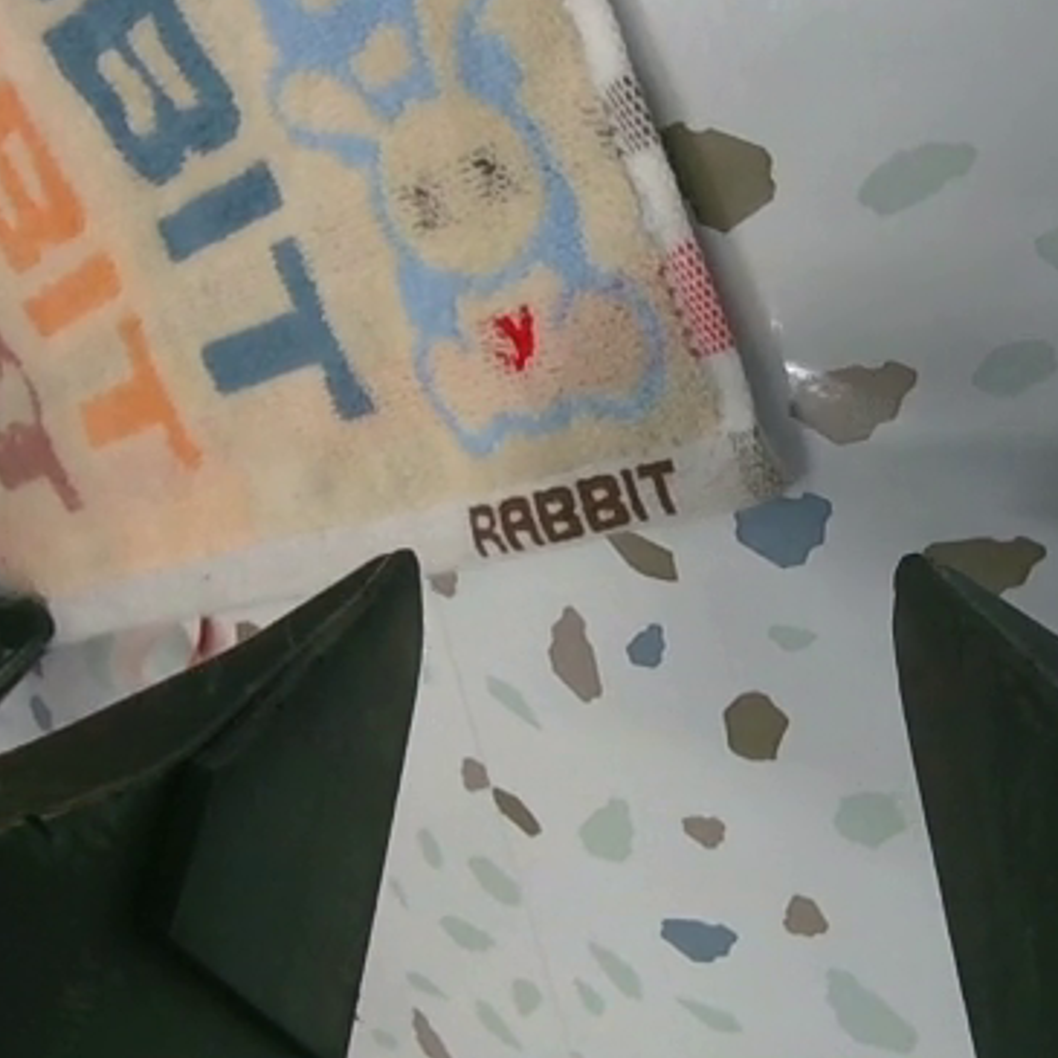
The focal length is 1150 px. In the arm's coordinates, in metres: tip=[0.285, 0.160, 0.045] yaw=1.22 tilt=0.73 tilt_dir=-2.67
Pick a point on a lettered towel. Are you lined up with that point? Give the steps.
Lettered towel: pixel (189, 73)
Where the gripper would land, going straight down: (796, 476)
Error right in the image ≈ -0.124 m
Error up in the image ≈ 0.056 m
Image right, in the arm's axes = (cos(yaw), sin(yaw)) = (cos(1.22), sin(1.22)) = (0.344, 0.939)
Image up, in the arm's axes = (-sin(yaw), cos(yaw)) = (-0.939, 0.344)
Move = error right × image right + error up × image up = -0.124 × (0.344, 0.939) + 0.056 × (-0.939, 0.344) = (-0.095, -0.097) m
New position = tip + move = (0.285, 0.160) + (-0.095, -0.097) = (0.190, 0.063) m
Length of the move = √((-0.095)² + (-0.097)²) = 0.136 m
Lined up (within 0.02 m)? 0.136 ≥ 0.02, so no
